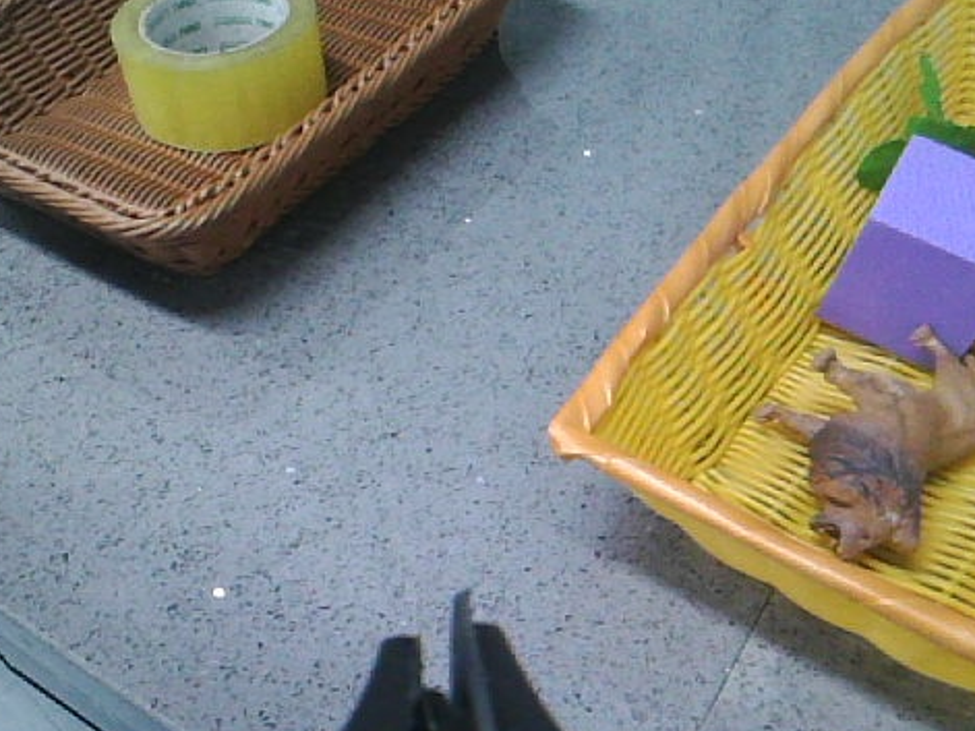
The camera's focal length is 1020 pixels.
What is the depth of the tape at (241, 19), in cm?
54.1
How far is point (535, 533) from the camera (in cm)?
40.0
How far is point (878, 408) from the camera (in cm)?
37.5
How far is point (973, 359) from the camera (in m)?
0.409
